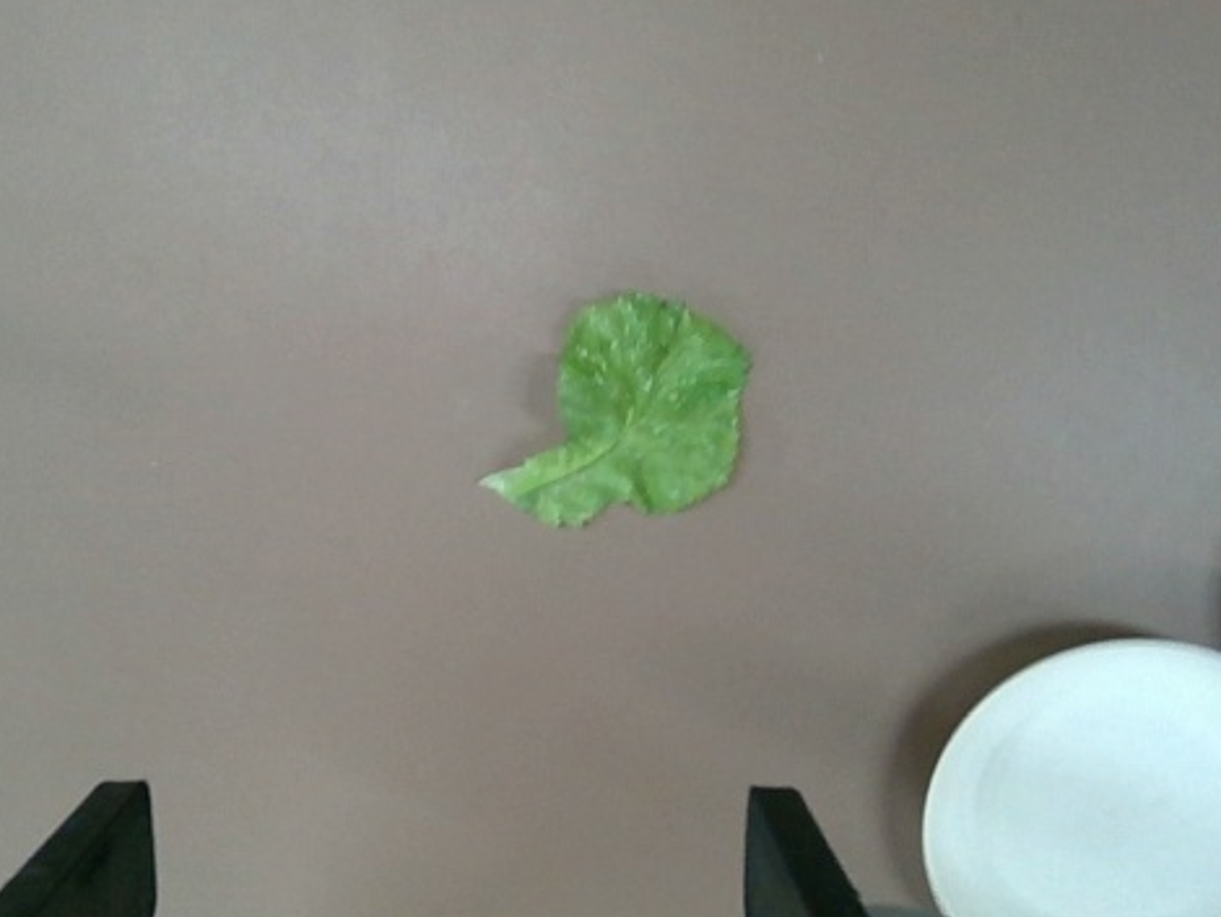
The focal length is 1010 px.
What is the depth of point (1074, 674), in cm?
57.5
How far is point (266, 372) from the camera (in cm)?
63.2
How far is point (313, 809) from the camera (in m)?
0.666
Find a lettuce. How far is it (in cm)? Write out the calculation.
Position in the image: (632, 409)
Opposite edges: (580, 526), (698, 315)
Span in pixels = sqrt((698 - 580)^2 + (526 - 315)^2) = 242 px
Actual span: about 14.4 cm
Depth = focal length * actual span / span in pixels = 1010 * 14.4 / 242 = 60.1 cm
